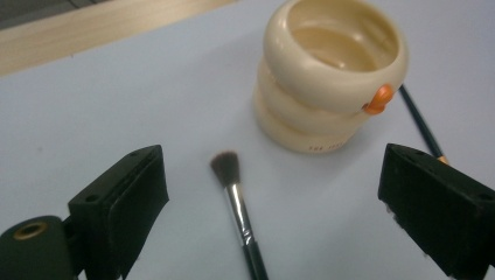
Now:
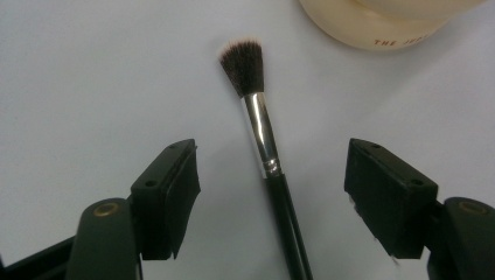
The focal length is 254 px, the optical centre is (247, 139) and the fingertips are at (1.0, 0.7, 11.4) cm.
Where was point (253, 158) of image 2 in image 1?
[233, 230]
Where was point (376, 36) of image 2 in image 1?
[310, 144]
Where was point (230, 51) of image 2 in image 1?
[216, 158]
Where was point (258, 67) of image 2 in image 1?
[236, 166]
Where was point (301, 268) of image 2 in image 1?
out of view
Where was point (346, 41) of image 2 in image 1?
[293, 148]
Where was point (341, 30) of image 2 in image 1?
[288, 142]
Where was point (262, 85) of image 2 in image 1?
[239, 179]
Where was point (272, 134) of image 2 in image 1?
[247, 214]
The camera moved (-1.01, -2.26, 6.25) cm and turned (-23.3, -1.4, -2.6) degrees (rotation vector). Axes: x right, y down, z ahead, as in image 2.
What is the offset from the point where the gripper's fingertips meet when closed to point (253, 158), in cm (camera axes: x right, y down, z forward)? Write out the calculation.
In image 1: (233, 230)
Lens distortion: small
Without the rotation = (233, 230) rotated by (23.3, 1.4, 2.6) degrees = (238, 123)
Disparity in y = 123 - 158 = -35 px
Pixels from centre = 123 - 139 = -16 px
Depth = (focal length · move down - pixels from centre · move ahead) / disparity = (254 · (-2.26) - (-16) · 6.25) / (-35) = (-574.04 - (-100)) / (-35) = -474.04 / (-35) = 13.5 cm
Right of the camera = (x - centre x) · depth / focal length = (253 - 247) · 13.5 / 254 = 0.3 cm
Down from the camera = (y - centre y) · depth / focal length = (158 - 139) · 13.5 / 254 = 1.0 cm
From the fingertips = (right, down, depth) - fingertips = (0.3, 1.0, 13.5) - (1.0, 0.7, 11.4) = (-0.7, 0.3, 2.1) cm
Between the fingers? no
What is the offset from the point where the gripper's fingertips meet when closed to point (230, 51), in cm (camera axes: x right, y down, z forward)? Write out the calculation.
In image 1: (216, 158)
Lens distortion: small
Without the rotation = (216, 158) rotated by (23.3, 1.4, 2.6) degrees = (222, 50)
Disparity in x = 222 - 230 = -8 px, too small to triangulate
Estimated depth ≈ 13.6 cm
Right of the camera = (x - centre x) · depth / focal length = (230 - 247) · 13.6 / 254 = -0.9 cm
Down from the camera = (y - centre y) · depth / focal length = (51 - 139) · 13.6 / 254 = -4.7 cm
From the fingertips = (right, down, depth) - fingertips = (-0.9, -4.7, 13.6) - (1.0, 0.7, 11.4) = (-1.9, -5.4, 2.2) cm
Between the fingers? no
